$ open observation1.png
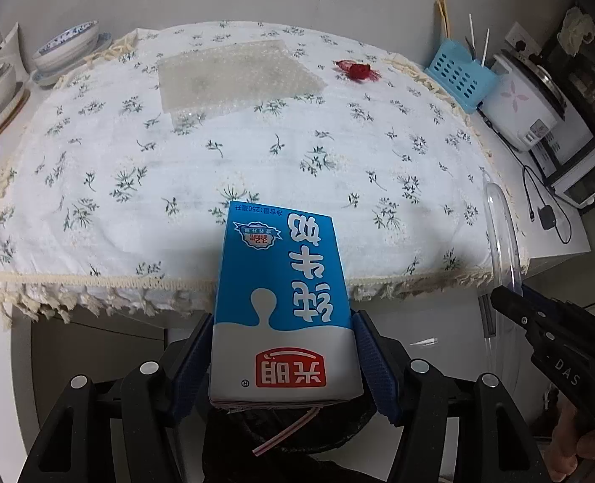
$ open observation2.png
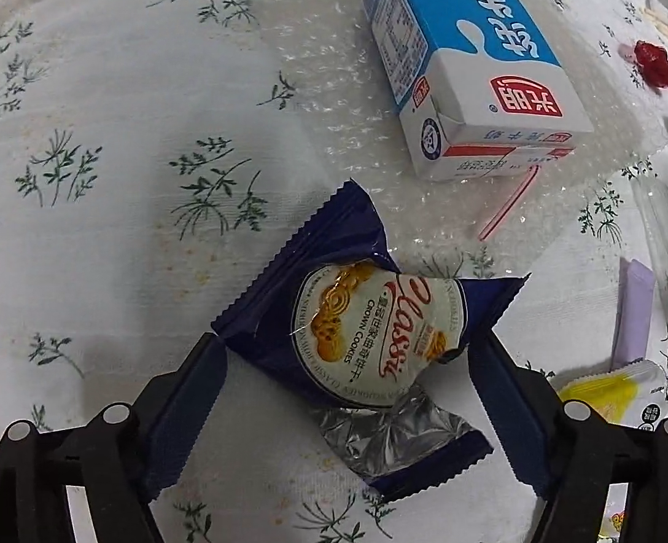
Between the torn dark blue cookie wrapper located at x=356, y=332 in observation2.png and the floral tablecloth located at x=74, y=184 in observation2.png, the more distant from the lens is the floral tablecloth.
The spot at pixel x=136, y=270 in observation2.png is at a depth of 12 centimeters.
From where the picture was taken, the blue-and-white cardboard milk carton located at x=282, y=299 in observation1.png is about 11 centimeters away.
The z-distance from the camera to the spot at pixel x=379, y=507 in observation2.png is 12 centimeters.
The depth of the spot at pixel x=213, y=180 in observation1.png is 24 centimeters.
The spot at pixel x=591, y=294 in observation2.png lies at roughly 15 centimeters from the camera.
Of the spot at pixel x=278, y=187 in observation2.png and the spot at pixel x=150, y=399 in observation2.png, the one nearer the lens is the spot at pixel x=150, y=399 in observation2.png.
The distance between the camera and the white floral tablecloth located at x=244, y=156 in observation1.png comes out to 26 centimeters.
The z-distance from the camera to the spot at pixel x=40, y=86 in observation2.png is 13 centimeters.
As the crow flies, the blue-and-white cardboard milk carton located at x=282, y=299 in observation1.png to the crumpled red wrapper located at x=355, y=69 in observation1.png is 42 centimeters.
